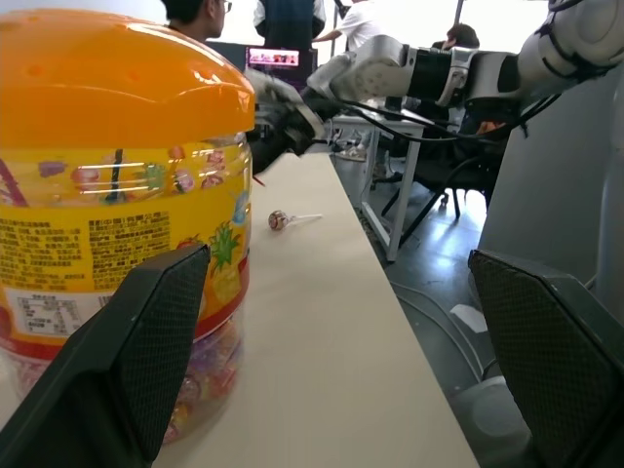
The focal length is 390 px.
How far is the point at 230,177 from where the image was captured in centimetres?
16.1

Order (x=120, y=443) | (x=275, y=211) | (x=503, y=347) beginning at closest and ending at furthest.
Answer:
(x=120, y=443) < (x=503, y=347) < (x=275, y=211)

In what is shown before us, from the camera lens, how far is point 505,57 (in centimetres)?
38.2

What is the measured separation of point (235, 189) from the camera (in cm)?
16.6

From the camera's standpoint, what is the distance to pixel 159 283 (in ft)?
0.231

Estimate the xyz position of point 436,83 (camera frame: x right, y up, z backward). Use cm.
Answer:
(13.3, 16.3, -41.0)

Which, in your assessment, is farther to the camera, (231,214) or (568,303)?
(231,214)

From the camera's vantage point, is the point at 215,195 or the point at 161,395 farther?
the point at 215,195

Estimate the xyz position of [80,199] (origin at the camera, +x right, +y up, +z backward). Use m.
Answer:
(-0.072, 0.012, -0.120)

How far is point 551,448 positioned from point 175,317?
0.073 meters

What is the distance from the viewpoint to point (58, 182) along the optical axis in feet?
0.383

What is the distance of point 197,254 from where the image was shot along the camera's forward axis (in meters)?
0.092

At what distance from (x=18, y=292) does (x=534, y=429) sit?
0.504ft

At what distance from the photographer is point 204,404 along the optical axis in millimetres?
223

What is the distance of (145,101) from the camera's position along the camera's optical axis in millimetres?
122

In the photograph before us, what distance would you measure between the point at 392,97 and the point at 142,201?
0.371m

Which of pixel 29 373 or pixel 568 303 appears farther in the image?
pixel 29 373

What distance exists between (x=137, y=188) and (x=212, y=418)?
0.176 metres

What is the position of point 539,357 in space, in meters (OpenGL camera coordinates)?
(0.043, -0.023, -0.072)

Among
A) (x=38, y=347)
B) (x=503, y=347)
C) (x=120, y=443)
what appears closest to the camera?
(x=120, y=443)

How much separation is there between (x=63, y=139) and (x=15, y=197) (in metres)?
0.023

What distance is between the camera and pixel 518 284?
3.10 inches

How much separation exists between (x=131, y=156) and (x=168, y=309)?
0.073 meters
